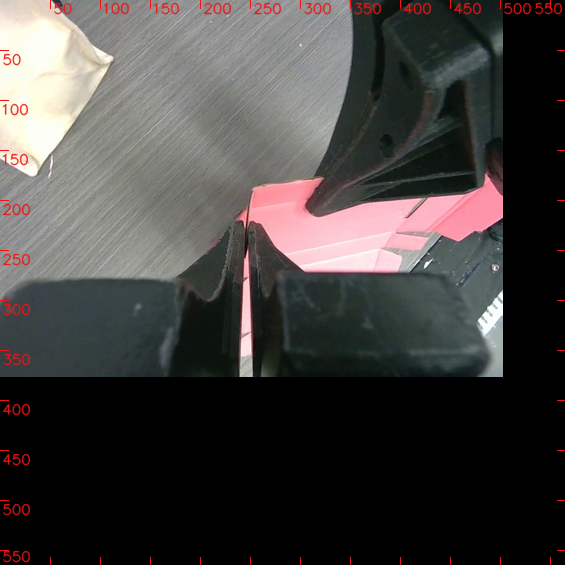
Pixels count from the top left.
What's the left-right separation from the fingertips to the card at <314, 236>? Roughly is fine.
Probably 4 centimeters right.
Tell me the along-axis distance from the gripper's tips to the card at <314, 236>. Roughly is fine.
Approximately 2 centimeters.
